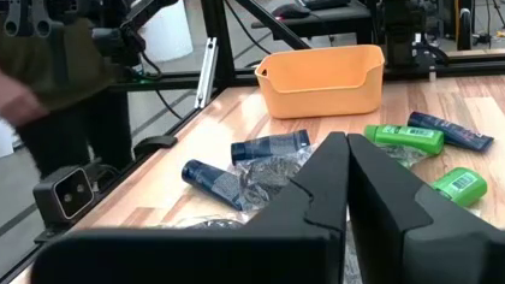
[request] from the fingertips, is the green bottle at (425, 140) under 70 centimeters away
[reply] Yes.
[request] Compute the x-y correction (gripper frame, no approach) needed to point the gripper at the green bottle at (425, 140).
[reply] 12.5 centimeters right, 17.1 centimeters down.
